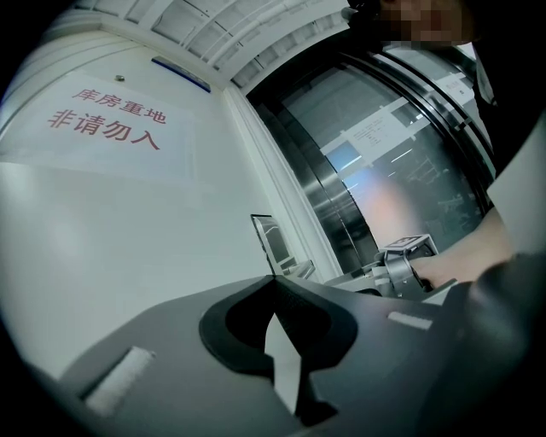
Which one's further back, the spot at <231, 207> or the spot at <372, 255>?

The spot at <372, 255>.

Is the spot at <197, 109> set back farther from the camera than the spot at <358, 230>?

No.

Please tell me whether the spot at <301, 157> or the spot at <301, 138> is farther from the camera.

The spot at <301, 138>.

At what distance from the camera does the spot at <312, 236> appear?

33.2 cm.

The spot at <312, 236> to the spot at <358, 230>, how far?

41.2 cm.

